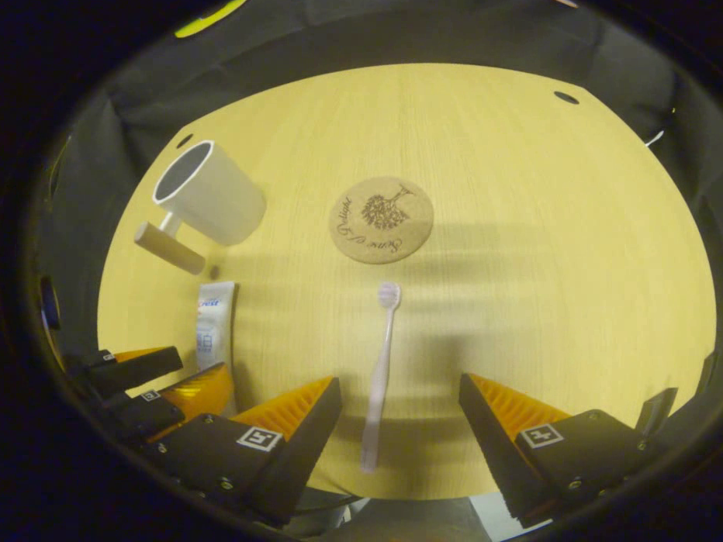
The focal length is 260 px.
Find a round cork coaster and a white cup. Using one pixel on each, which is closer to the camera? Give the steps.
Round cork coaster: pixel (382, 211), depth ~ 22.3 cm
White cup: pixel (209, 198), depth ~ 15.6 cm
Depths: 15.6 < 22.3
Closer: white cup
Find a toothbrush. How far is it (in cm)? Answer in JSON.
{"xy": [389, 295], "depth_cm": 19.5}
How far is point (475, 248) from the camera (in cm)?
20.4
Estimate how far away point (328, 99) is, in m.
0.317
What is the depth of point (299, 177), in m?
0.247
